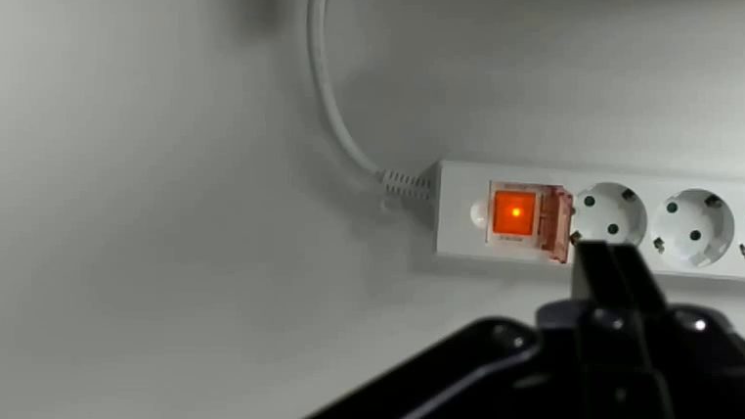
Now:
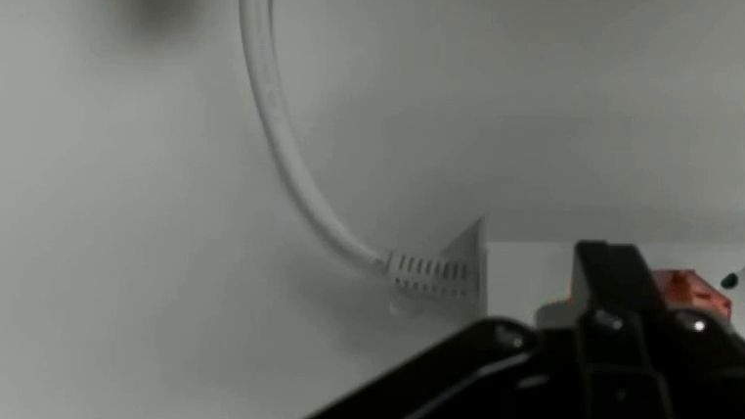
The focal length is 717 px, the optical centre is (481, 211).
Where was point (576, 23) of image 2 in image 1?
[508, 38]
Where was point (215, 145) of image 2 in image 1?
[282, 95]
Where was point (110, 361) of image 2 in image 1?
[199, 231]
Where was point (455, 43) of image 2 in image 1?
[434, 44]
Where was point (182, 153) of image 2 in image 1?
[260, 99]
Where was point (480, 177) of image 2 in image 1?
[444, 128]
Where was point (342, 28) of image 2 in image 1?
[367, 30]
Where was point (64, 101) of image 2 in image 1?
[190, 61]
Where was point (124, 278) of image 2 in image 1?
[214, 176]
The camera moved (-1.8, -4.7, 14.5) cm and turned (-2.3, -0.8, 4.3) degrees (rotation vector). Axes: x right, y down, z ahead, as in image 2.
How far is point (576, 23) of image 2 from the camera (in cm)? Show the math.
In image 1: (508, 38)
Lens distortion: small
Corrected for the turn = (508, 38) rotated by (2.3, 0.8, -4.3) degrees = (504, 5)
Disparity in x = 504 - 576 = -72 px
Pixels from centre = 504 - 481 = 23 px
Depth = (focal length × move right - pixels from centre × move ahead) / disparity = (717 × (-1.8) - 23 × 14.5) / (-72) = (-1290.6 - 333.5) / (-72) = -1624.1 / (-72) = 22.6 cm
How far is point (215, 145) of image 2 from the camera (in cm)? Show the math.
In image 1: (282, 95)
Lens distortion: small
Corrected for the turn = (282, 95) rotated by (2.3, 0.8, -4.3) degrees = (282, 81)
Disparity in x = 282 - 215 = 67 px
Pixels from centre = 282 - 481 = -199 px
Depth = (focal length × move right - pixels from centre × move ahead) / disparity = (717 × (-1.8) - (-199) × 14.5) / 67 = (-1290.6 - (-2885.5)) / 67 = 1594.9 / 67 = 23.8 cm
